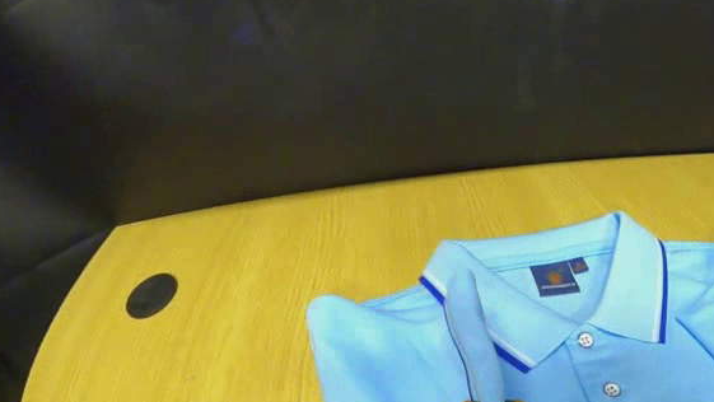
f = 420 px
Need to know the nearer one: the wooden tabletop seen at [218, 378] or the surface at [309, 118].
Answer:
The wooden tabletop seen at [218, 378] is closest.
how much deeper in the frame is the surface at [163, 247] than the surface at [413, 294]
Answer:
By about 11.5 centimeters.
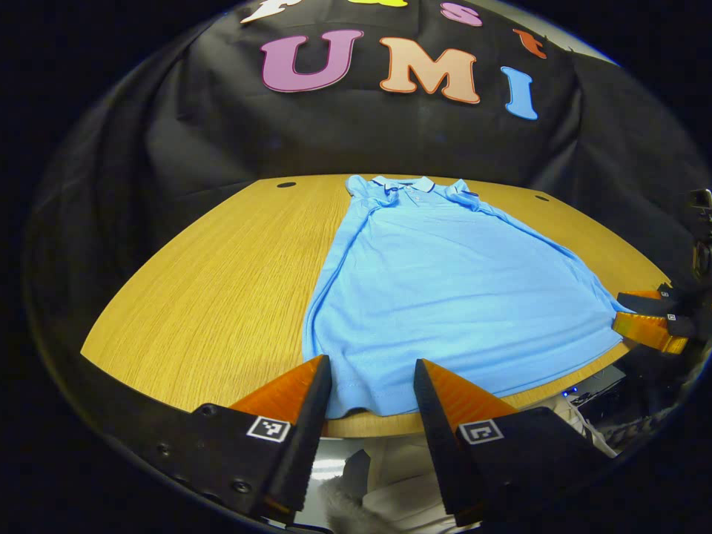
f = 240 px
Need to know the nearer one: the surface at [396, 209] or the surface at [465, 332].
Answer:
The surface at [465, 332] is closest.
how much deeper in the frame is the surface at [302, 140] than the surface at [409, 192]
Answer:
By about 12.0 centimeters.
